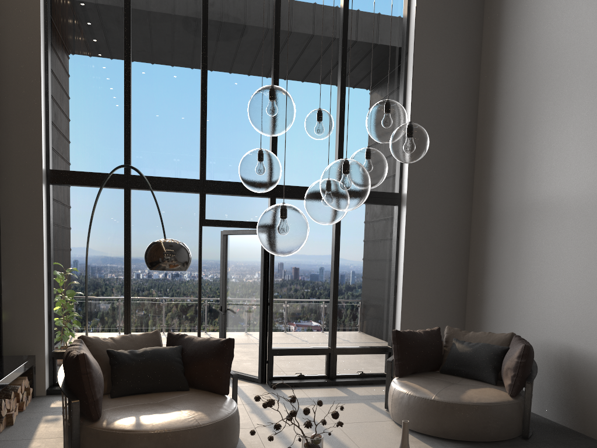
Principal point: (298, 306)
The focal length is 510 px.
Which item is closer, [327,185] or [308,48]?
[327,185]

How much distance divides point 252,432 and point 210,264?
832 inches

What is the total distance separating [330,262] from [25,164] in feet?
12.0

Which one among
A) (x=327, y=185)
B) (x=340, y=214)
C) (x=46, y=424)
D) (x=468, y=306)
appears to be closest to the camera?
(x=327, y=185)

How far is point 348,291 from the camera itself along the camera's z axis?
6766 millimetres

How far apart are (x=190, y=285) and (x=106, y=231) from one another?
3.76ft

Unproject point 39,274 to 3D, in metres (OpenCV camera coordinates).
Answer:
(-2.84, -0.36, 5.59)

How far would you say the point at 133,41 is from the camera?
19.2ft

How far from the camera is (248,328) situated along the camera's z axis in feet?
22.1

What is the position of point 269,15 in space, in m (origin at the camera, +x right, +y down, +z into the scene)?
(-0.35, -3.54, 6.19)

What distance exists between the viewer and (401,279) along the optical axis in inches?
263

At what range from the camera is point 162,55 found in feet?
19.5

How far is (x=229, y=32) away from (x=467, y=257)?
13.5ft

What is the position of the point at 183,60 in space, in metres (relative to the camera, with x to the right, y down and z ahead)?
(-1.35, -2.89, 6.00)

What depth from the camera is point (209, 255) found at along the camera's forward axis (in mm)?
23161

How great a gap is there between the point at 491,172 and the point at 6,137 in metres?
5.60

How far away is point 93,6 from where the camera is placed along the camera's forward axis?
225 inches

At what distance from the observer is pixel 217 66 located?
20.0 ft

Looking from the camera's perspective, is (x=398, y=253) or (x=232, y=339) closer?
(x=232, y=339)

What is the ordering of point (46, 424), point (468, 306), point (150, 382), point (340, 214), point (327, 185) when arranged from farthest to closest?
point (468, 306) → point (46, 424) → point (150, 382) → point (340, 214) → point (327, 185)

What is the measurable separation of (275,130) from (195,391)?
2.70 meters

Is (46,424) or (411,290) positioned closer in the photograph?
(46,424)

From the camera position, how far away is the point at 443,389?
487cm
